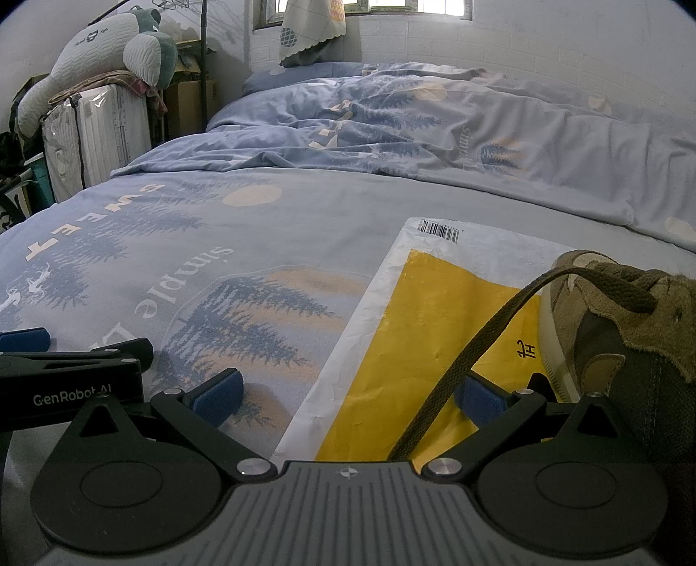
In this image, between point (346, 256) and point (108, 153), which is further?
point (108, 153)

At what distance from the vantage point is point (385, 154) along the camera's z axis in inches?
22.83

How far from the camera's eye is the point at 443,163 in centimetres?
55.8

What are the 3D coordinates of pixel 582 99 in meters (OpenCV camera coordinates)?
(0.762, -0.632, 0.700)

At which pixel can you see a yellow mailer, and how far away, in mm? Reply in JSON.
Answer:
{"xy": [435, 314], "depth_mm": 180}

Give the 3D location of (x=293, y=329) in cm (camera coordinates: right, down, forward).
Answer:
(-3.1, 2.0, 18.6)

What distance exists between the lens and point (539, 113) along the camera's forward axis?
60.2 cm

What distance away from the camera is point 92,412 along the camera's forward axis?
0.201 feet

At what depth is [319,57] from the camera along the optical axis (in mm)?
1067

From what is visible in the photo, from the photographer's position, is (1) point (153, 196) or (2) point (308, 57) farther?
(2) point (308, 57)

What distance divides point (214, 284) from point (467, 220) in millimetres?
273

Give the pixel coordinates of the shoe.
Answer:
[627, 330]

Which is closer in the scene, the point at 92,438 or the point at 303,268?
the point at 92,438

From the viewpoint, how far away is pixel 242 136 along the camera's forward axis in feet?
2.428

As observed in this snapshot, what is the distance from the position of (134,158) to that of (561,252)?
1.274 metres

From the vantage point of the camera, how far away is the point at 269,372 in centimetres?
15.8

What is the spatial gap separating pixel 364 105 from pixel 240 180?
43.5 cm

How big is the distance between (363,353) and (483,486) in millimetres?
101

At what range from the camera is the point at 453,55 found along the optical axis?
933 mm
